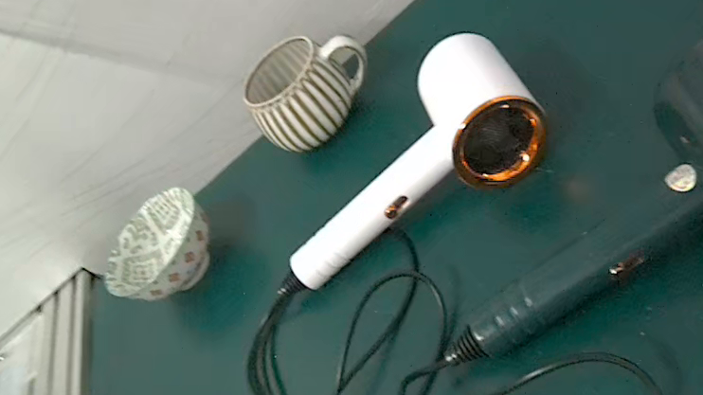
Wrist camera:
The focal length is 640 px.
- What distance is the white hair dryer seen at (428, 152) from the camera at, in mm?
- 507mm from the camera.
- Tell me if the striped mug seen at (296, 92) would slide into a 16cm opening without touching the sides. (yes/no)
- Yes
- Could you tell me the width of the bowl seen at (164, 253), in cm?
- I'd put it at 11.5cm.
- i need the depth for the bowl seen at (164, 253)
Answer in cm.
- Approximately 63.7cm.
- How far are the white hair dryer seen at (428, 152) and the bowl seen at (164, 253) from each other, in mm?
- I get 302mm.
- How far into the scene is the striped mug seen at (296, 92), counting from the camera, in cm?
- 62.3cm, roughly.
